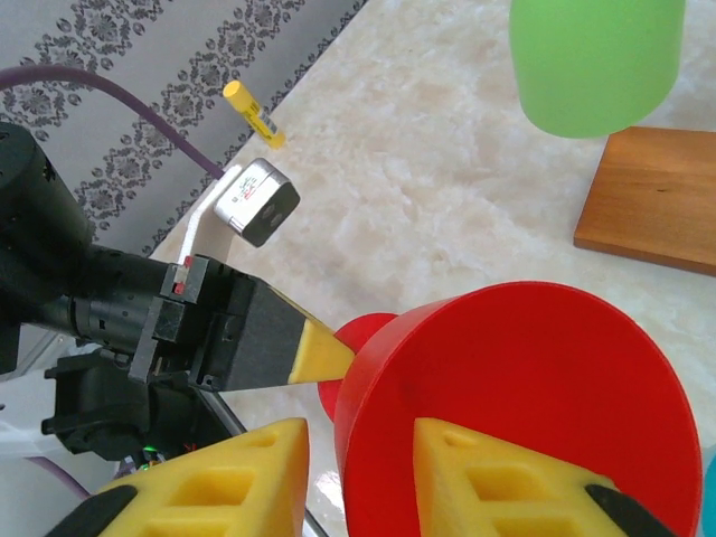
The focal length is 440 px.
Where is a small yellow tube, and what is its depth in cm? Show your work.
Pixel: (237, 94)
Edge pixels: (227, 83), (282, 144)
Span in pixels = √((282 - 227)² + (144 - 83)²) = 82 px
Actual span ≈ 10.6 cm
Depth = focal length · actual span / span in pixels = 440 · 10.6 / 82 = 56.9 cm
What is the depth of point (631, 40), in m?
0.198
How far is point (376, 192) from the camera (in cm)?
50.9
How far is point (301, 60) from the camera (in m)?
0.727
